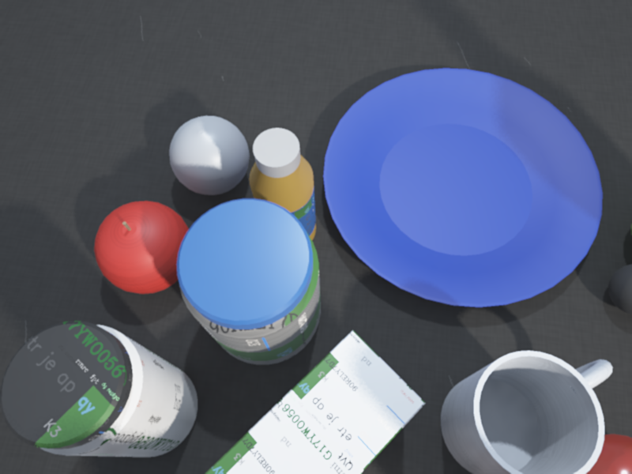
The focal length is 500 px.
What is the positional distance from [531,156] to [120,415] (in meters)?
0.390

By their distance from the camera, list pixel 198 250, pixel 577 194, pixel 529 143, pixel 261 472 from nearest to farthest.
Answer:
pixel 261 472, pixel 198 250, pixel 577 194, pixel 529 143

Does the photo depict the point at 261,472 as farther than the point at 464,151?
No

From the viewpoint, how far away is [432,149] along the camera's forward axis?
0.460 m

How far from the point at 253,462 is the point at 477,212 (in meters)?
0.275

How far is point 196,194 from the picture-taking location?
0.451m

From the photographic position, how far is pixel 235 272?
0.969 ft

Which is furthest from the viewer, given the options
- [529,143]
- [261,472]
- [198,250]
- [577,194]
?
[529,143]

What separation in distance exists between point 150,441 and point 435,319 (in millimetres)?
226

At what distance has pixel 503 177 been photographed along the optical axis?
1.464 feet

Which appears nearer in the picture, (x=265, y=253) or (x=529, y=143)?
(x=265, y=253)

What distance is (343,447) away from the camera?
27.9cm

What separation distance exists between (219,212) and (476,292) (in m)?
0.208

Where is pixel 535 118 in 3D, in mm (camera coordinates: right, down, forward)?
(200, -109, 456)

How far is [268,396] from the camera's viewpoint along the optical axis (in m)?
0.377

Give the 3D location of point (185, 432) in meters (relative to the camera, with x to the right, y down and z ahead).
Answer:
(-0.093, 0.138, 0.354)

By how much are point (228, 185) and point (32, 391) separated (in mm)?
222

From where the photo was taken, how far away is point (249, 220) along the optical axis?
30.9cm

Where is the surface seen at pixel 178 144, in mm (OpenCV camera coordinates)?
(-111, -75, 401)

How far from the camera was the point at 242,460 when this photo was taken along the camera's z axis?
0.277 meters

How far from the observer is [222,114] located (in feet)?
1.596

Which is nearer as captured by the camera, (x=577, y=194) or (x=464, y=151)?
(x=577, y=194)

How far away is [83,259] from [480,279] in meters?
0.331
